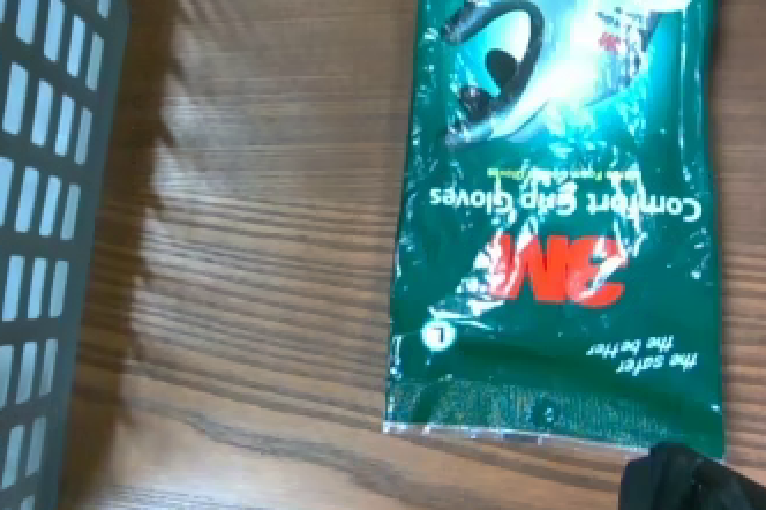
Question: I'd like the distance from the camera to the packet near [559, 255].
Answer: About 33.1cm.

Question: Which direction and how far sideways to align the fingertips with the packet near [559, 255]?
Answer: Looks like 12.3cm to the right.

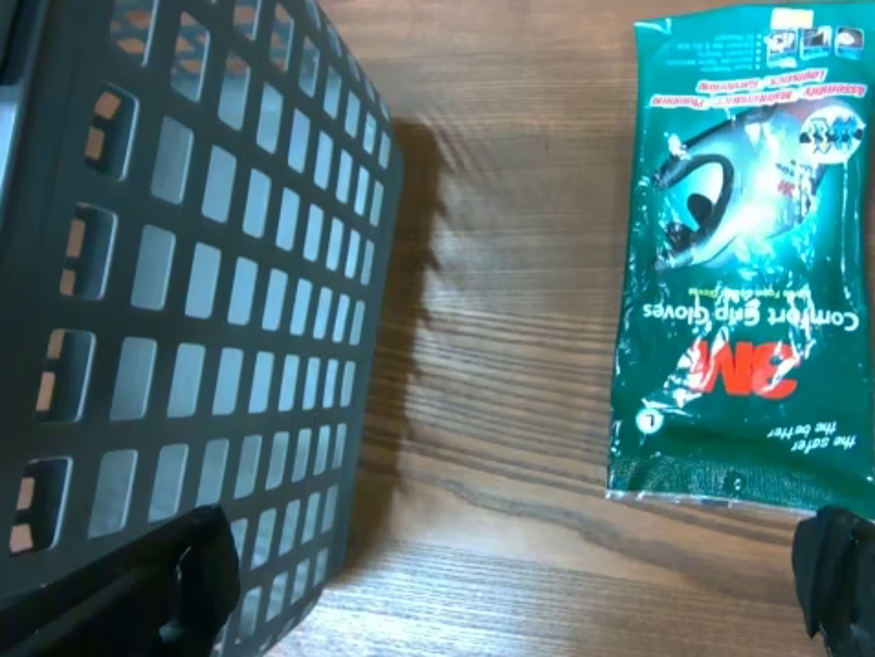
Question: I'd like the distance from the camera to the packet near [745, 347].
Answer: About 33.1cm.

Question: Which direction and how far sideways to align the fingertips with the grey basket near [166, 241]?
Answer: Looks like 11.8cm to the left.

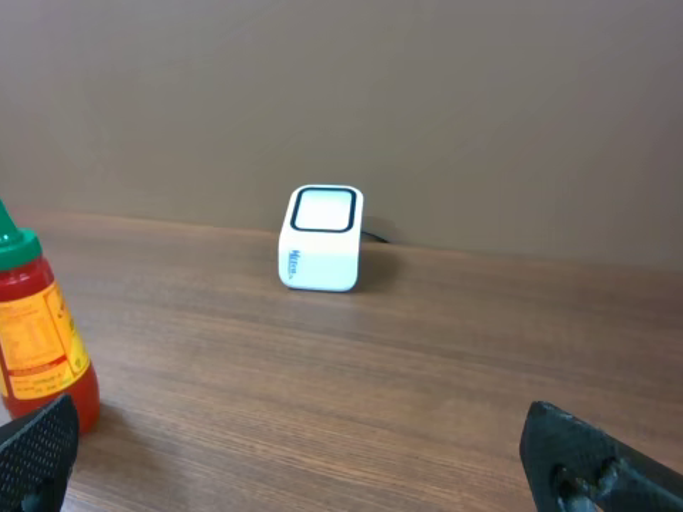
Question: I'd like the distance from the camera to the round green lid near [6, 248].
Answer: About 27.7cm.

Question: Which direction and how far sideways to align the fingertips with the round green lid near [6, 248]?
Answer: Looks like 17.8cm to the left.

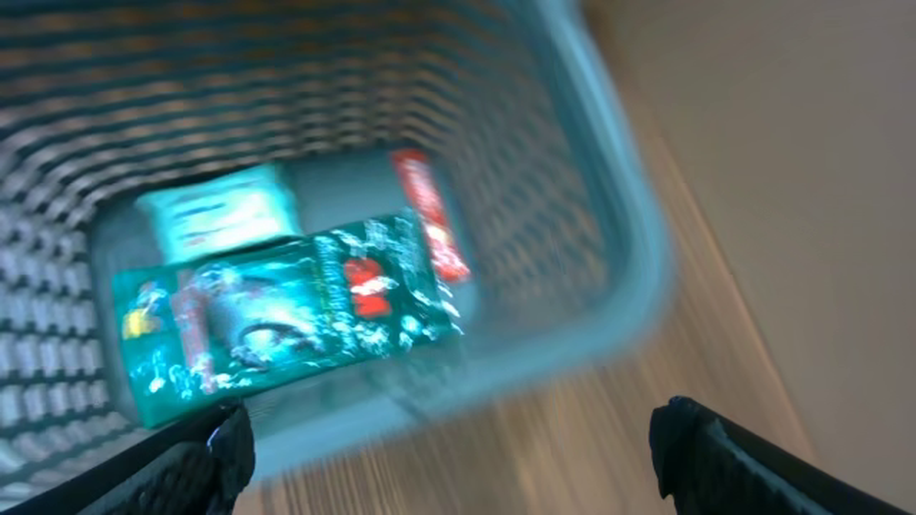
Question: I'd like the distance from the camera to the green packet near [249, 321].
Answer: About 43.3cm.

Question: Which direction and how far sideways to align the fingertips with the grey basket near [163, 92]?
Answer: Looks like 22.2cm to the left.

